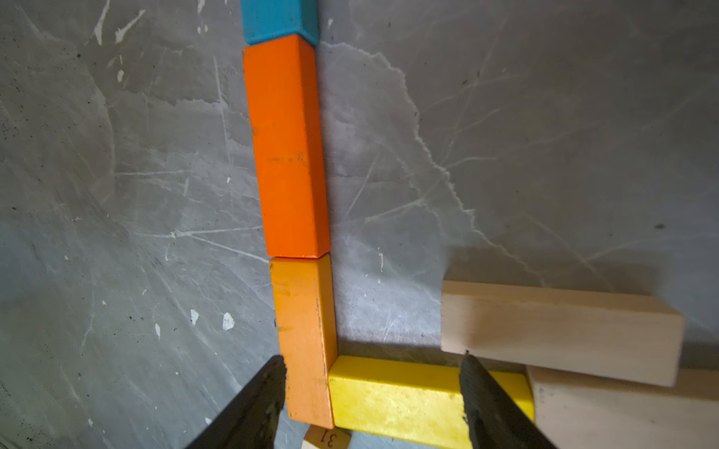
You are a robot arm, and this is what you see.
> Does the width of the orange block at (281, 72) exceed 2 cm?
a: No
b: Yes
b
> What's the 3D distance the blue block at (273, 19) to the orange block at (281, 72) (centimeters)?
1.9 cm
